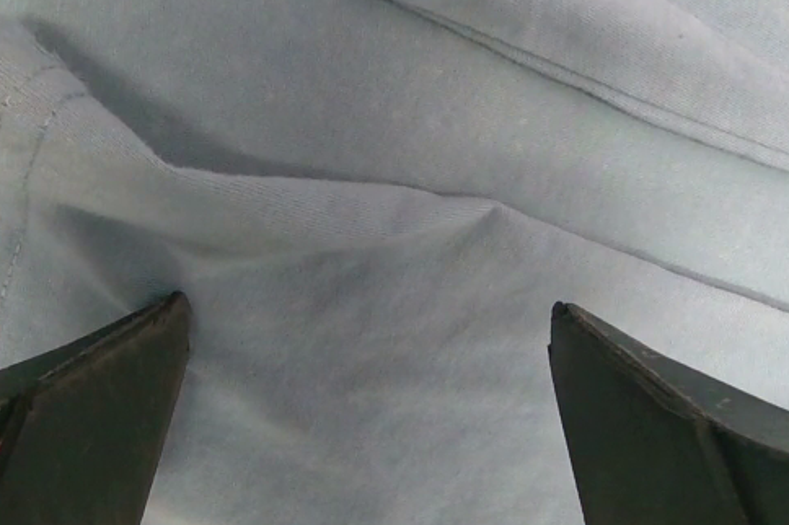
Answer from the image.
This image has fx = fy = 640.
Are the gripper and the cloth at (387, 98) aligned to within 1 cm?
no
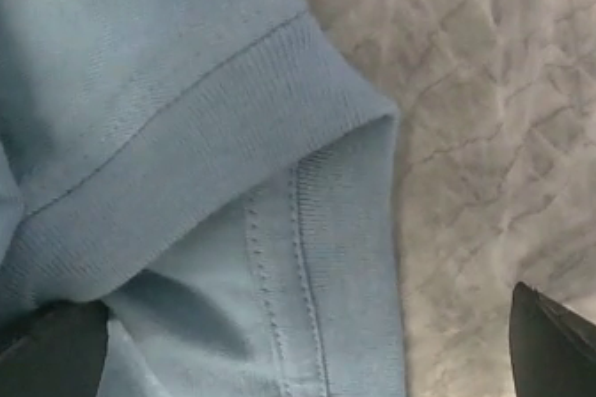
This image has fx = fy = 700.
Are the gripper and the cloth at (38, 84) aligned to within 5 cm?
no
